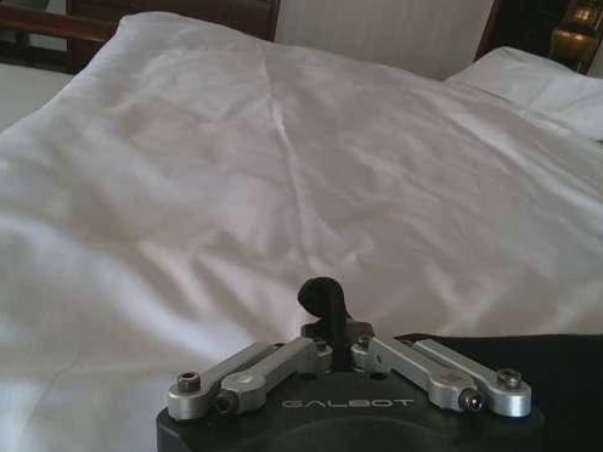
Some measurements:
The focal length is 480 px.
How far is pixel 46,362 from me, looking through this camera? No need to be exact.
Around 225 millimetres

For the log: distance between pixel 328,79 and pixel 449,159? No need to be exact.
Around 442 millimetres

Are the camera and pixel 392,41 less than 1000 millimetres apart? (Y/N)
N

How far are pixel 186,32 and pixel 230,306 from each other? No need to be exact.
Around 1071 millimetres

